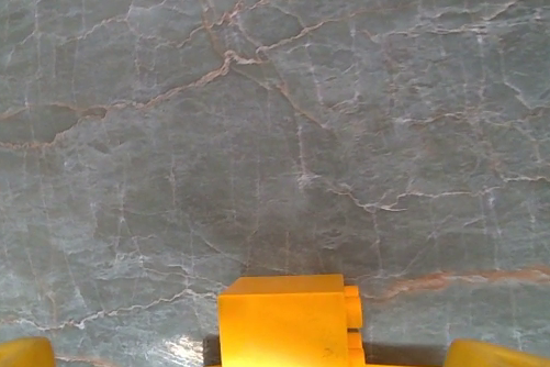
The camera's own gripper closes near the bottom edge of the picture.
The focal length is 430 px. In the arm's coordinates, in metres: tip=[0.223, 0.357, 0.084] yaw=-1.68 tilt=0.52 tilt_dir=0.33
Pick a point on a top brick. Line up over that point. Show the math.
Top brick: pixel (283, 336)
Where the gripper would land: (278, 318)
Error right in the image ≈ 0.002 m
Error up in the image ≈ -0.006 m
Image right, in the arm's axes = (cos(yaw), sin(yaw)) = (cos(-1.68), sin(-1.68)) = (-0.109, -0.994)
Image up, in the arm's axes = (-sin(yaw), cos(yaw)) = (0.994, -0.109)
Move = error right × image right + error up × image up = 0.002 × (-0.109, -0.994) + (-0.006) × (0.994, -0.109) = (-0.006, -0.001) m
Target = tip + move = (0.223, 0.357) + (-0.006, -0.001) = (0.217, 0.356) m
Length of the move = √((-0.006)² + (-0.001)²) = 0.006 m
Lined up before moving (within 0.02 m)? 0.006 < 0.02, so yes
